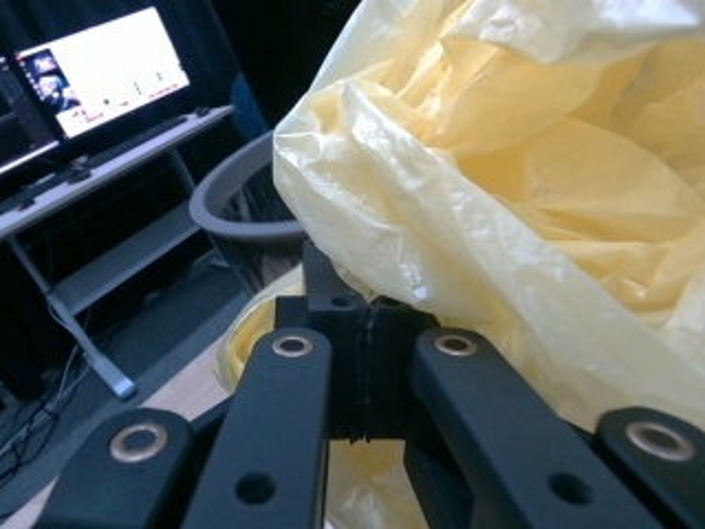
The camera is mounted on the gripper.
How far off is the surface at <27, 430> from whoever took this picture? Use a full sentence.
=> The distance between the camera and the surface at <27, 430> comes out to 169 centimetres.
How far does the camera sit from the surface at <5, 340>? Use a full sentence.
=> In this image, the depth of the surface at <5, 340> is roughly 180 centimetres.
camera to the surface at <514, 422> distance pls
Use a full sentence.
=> Measured from the camera, the surface at <514, 422> is 6 centimetres away.
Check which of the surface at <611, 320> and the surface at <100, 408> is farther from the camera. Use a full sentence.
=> When the surface at <611, 320> and the surface at <100, 408> are compared by camera distance, the farther is the surface at <100, 408>.
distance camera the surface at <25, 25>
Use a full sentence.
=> Measured from the camera, the surface at <25, 25> is 163 centimetres away.
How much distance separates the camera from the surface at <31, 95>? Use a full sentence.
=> Along the camera's viewing axis, the surface at <31, 95> is 167 centimetres out.
